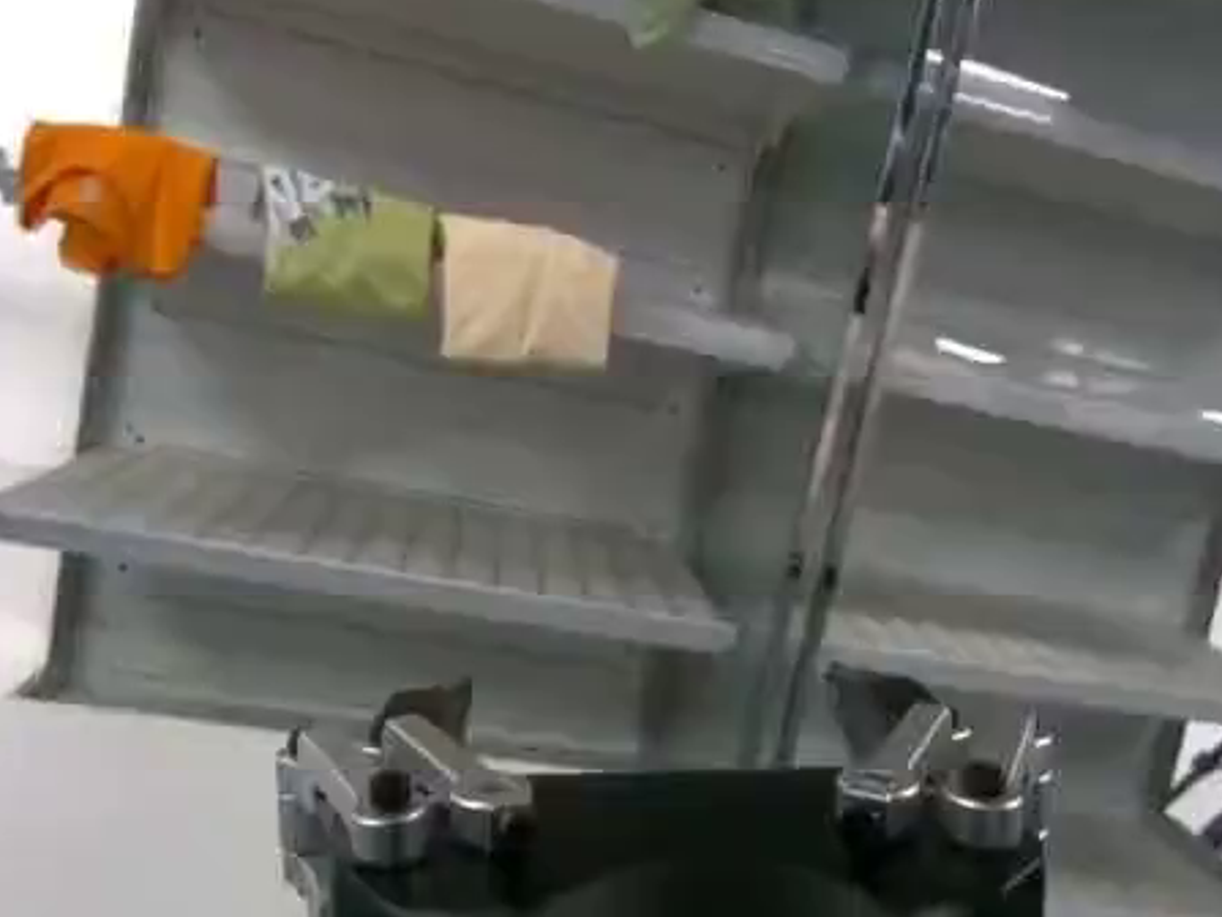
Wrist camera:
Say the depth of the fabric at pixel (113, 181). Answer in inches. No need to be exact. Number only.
37
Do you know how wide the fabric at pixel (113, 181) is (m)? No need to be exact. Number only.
0.18
